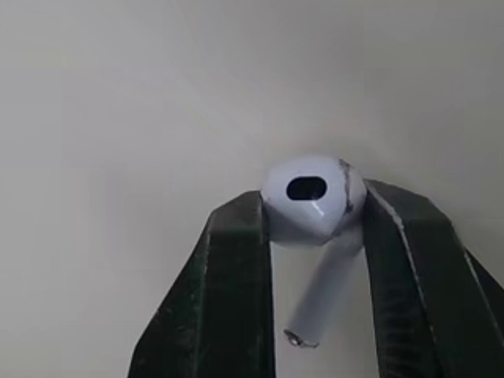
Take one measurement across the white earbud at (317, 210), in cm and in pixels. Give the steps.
Real size: about 2.6 cm
Opposite edges: (308, 156), (334, 310)
Size in the image = sqrt((334 - 308)^2 + (310 - 156)^2) = 156 px
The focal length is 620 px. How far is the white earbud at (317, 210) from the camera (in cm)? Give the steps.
Depth = focal length * real size / size in the image = 620 * 2.6 / 156 = 10.3 cm
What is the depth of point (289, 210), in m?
0.09
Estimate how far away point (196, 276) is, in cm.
7.5
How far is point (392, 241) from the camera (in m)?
0.08
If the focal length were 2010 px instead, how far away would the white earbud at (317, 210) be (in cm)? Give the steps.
Depth = focal length * real size / size in the image = 2010 * 2.6 / 156 = 33.5 cm
